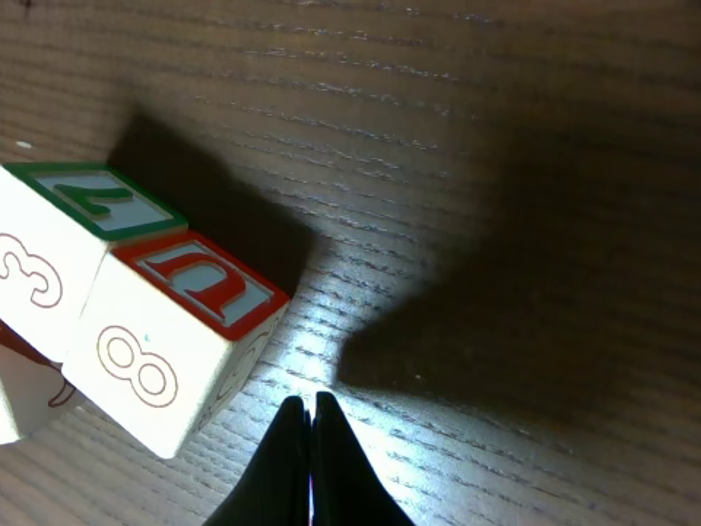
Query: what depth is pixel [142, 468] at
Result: 0.128 m.
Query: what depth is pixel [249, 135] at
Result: 0.101 m.
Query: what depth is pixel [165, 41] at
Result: 0.102 m.
